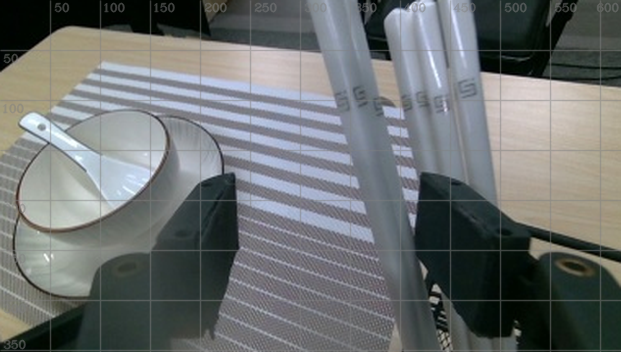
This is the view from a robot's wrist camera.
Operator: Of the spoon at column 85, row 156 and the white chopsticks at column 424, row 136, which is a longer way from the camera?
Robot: spoon
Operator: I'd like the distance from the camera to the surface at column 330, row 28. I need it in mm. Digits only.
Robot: 79
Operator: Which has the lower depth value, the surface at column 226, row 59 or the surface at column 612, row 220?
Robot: surface at column 612, row 220
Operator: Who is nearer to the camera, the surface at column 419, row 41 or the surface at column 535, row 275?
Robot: surface at column 535, row 275
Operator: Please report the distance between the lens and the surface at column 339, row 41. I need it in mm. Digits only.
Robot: 80
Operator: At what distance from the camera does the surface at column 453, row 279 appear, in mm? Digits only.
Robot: 80
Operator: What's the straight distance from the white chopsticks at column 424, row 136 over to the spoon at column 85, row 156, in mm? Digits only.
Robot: 280
